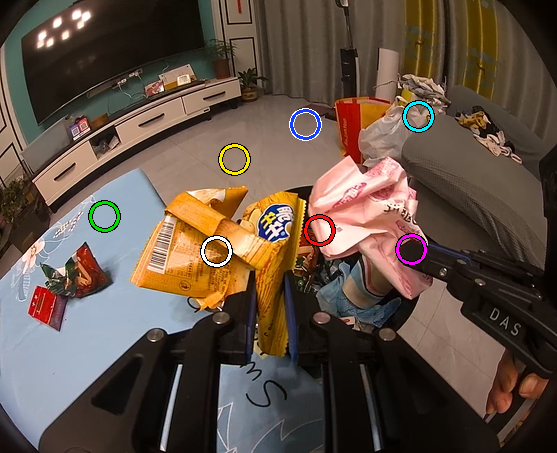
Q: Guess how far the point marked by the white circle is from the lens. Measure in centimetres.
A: 12.6 centimeters
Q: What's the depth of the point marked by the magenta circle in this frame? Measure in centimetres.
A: 12.1 centimeters
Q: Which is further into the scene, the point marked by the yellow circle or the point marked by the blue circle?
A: the point marked by the blue circle
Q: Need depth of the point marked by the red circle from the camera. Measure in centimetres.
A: 12.5 centimeters
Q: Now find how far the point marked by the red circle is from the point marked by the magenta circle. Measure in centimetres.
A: 6.8 centimeters
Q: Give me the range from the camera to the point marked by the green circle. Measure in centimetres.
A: 30.3 centimeters
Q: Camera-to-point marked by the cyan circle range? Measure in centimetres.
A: 71.5 centimeters
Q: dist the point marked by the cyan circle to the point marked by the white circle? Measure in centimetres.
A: 106.4 centimeters
